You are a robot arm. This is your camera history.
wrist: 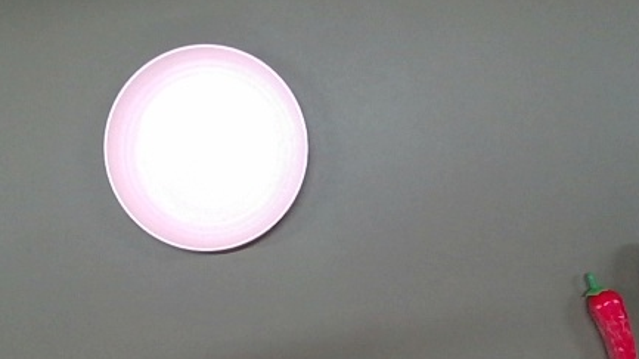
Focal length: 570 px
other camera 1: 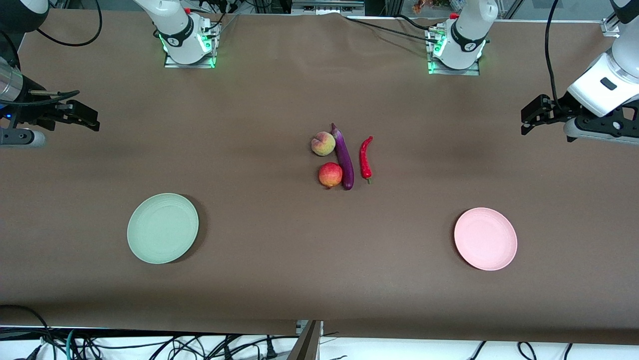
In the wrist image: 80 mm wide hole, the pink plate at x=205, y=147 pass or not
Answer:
no
